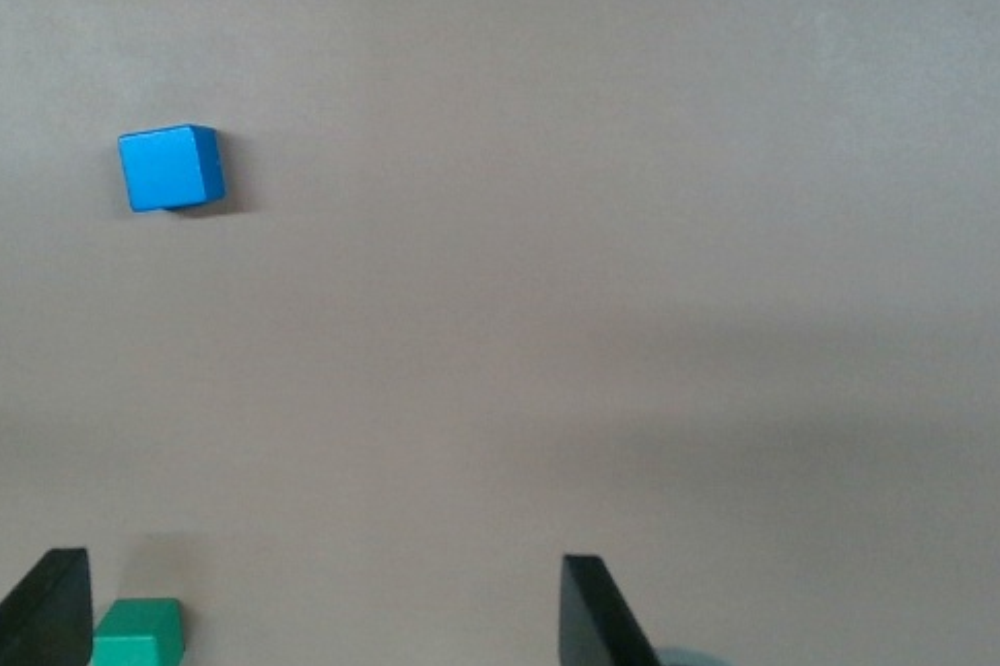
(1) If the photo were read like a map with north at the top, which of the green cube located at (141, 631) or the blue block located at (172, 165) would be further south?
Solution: The green cube
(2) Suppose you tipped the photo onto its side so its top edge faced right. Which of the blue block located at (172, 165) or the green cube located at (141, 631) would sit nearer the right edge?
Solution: The blue block
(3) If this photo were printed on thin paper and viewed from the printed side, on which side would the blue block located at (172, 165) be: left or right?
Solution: Left
